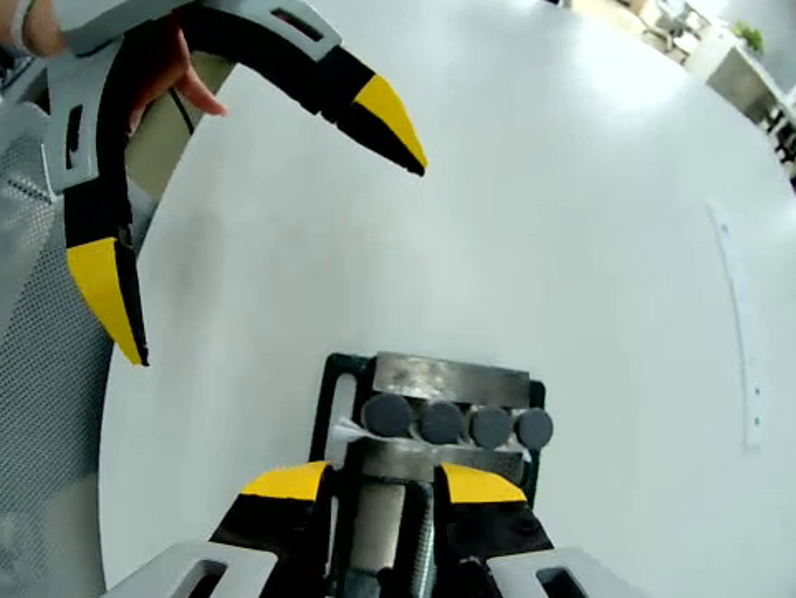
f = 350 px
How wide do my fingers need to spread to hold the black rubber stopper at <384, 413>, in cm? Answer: I'd estimate 2.1 centimetres.
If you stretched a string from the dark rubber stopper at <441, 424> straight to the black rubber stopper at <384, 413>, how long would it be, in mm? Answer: Around 24 millimetres.
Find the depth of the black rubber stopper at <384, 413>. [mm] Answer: It's 144 millimetres away.
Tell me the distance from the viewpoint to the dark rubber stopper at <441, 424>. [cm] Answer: 14.0 centimetres from the camera.
